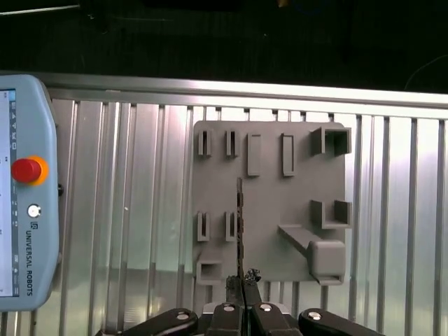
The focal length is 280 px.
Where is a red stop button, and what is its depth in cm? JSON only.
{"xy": [25, 169], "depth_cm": 31.9}
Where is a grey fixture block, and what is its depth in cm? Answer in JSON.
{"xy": [287, 178], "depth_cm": 37.6}
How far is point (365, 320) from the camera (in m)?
0.379
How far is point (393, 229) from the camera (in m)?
0.383
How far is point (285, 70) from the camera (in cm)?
117.3
